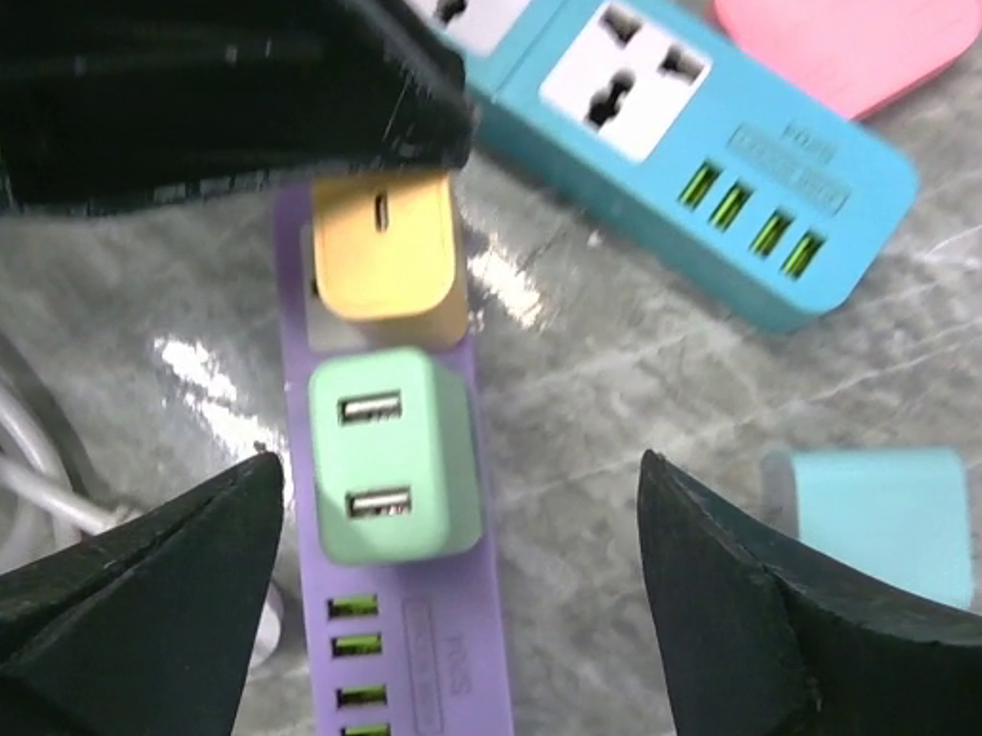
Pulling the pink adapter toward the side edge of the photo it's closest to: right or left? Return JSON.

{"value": "right"}

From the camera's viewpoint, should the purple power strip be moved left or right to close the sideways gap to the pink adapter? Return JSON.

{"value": "right"}

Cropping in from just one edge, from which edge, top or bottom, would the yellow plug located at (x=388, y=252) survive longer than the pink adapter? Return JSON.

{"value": "top"}

